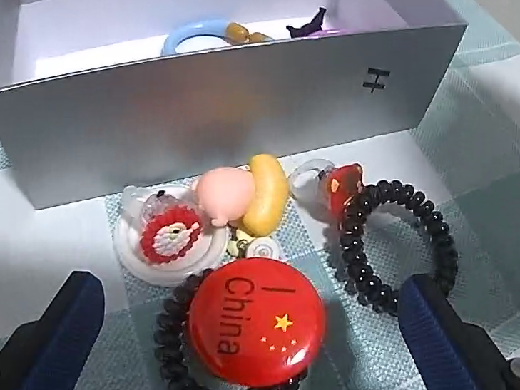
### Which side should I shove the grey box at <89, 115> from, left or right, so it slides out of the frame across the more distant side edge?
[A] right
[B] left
[B]

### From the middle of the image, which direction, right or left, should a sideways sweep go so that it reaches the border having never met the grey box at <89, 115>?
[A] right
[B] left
[A]

